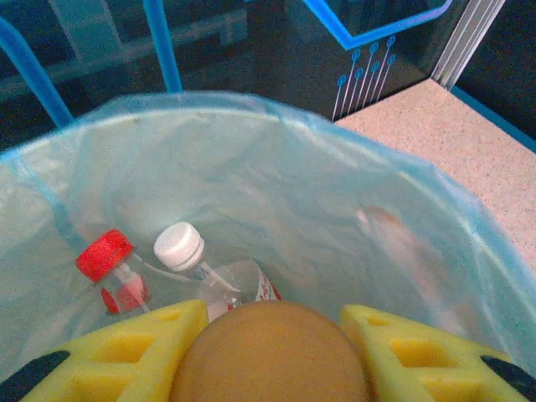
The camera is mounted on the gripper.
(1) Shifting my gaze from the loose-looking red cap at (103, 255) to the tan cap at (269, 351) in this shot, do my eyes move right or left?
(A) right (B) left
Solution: (A) right
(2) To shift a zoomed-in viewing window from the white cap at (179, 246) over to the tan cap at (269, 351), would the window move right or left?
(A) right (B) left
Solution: (A) right
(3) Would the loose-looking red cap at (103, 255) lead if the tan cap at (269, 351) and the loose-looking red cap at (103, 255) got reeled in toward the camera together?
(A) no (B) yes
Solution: (A) no
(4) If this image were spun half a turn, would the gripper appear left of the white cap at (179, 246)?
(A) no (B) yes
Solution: (B) yes
